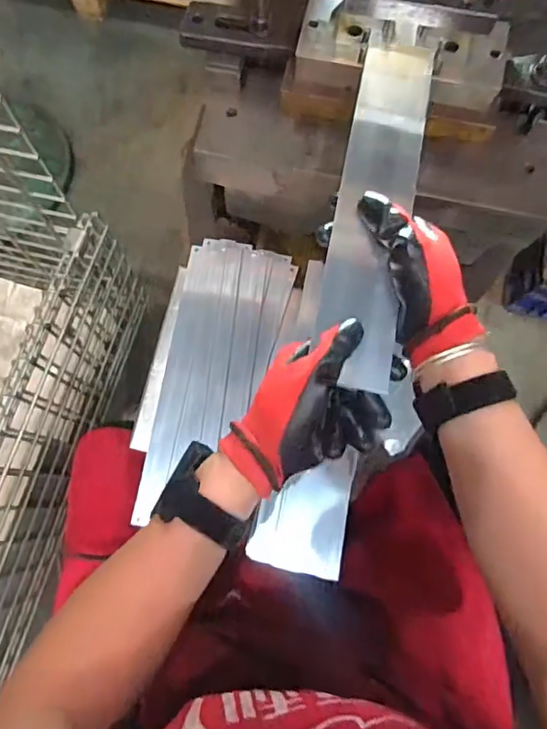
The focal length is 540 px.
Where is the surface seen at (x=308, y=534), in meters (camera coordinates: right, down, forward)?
(0.031, 0.162, 0.553)

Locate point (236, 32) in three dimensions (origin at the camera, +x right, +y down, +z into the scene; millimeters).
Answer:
(-37, -326, 496)

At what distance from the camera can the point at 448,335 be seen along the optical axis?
0.401m

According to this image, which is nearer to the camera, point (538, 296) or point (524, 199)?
point (524, 199)

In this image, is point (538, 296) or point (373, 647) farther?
point (538, 296)

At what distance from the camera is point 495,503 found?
37.9 cm

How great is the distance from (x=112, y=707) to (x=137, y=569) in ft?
0.252

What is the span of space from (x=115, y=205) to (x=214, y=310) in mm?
766

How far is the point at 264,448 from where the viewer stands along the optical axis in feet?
1.230

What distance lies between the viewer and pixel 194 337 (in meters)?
0.624

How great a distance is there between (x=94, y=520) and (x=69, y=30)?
1269mm

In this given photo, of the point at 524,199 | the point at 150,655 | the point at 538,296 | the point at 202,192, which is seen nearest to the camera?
the point at 150,655

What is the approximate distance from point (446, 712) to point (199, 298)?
448mm

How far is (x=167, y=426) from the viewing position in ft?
1.969

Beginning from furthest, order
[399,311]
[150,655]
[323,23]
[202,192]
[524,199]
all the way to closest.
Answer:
[202,192], [524,199], [323,23], [399,311], [150,655]

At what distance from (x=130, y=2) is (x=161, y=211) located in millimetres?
571

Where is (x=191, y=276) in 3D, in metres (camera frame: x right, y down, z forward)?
(-0.102, -0.109, 0.642)

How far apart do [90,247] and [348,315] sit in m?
0.503

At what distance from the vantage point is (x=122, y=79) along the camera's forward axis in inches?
50.65

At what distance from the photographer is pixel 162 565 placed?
365mm

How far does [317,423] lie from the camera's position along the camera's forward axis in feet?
1.322

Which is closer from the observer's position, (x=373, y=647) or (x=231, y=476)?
(x=231, y=476)

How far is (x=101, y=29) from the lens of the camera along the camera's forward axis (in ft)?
4.152
